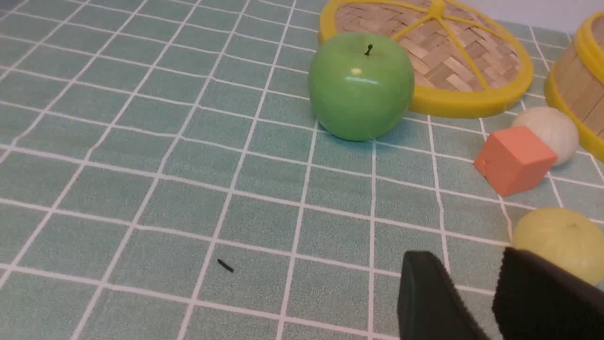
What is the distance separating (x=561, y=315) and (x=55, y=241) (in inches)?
9.33

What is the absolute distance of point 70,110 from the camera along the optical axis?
0.303m

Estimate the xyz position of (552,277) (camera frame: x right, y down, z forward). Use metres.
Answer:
(0.056, 0.023, 0.096)

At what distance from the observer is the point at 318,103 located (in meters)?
0.306

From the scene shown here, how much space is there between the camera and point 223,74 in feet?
1.188

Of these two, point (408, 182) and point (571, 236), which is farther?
point (408, 182)

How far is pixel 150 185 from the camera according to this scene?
26.9 centimetres

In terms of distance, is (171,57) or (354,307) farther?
(171,57)

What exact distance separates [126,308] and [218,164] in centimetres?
11.1

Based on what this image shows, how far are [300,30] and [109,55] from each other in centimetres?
18.2

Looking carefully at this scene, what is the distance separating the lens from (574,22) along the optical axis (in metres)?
0.517

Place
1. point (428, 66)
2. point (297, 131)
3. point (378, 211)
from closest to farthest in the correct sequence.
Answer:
1. point (378, 211)
2. point (297, 131)
3. point (428, 66)

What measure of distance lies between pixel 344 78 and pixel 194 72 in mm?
140

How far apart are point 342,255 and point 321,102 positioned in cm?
11.0

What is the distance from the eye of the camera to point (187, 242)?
24.6 centimetres

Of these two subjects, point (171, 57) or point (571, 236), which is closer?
point (571, 236)

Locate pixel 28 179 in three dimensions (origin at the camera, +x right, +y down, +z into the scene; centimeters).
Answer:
(-16.6, 0.3, 25.7)

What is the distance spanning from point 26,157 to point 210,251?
135mm

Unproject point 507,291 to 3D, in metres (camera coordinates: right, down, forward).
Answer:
(0.054, 0.031, 0.114)

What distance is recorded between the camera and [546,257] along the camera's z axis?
242 millimetres

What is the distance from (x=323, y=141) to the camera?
32.6cm

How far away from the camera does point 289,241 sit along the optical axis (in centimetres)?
25.8

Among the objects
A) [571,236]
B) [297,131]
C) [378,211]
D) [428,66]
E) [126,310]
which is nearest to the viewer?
[126,310]
